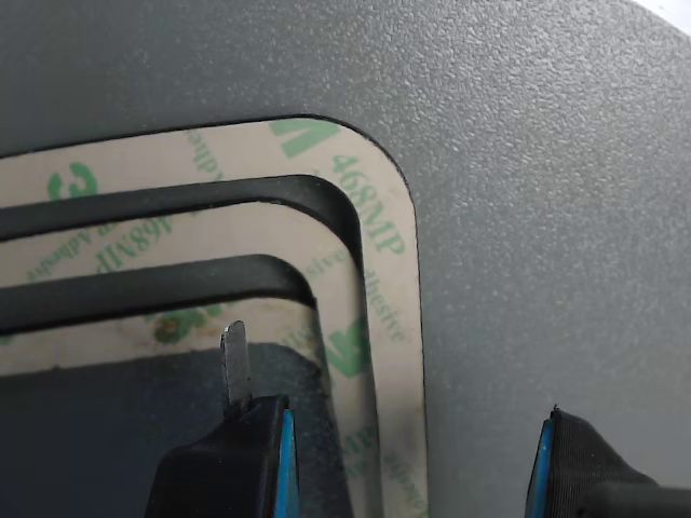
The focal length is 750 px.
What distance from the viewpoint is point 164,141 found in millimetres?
141

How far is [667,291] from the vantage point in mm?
168

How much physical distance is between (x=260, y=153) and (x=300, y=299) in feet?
0.127

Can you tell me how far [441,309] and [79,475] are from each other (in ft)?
0.360

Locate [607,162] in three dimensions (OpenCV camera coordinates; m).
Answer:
(0.056, -0.026, 0.158)

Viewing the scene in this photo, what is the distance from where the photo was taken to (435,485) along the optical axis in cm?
18.7

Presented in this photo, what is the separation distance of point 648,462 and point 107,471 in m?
0.149

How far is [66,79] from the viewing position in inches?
5.94

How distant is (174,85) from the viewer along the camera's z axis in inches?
6.00

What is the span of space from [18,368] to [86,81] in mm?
75

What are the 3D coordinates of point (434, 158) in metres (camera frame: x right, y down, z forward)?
(0.016, -0.025, 0.158)

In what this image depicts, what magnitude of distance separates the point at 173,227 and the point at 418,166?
0.176ft

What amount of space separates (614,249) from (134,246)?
10.9 cm

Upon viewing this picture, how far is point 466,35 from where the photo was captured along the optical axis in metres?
0.149

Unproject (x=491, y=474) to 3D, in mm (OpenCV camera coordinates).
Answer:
(35, 52, 186)

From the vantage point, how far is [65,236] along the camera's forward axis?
0.153 m

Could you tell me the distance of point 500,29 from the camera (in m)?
0.148

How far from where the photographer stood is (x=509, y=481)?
0.612 feet
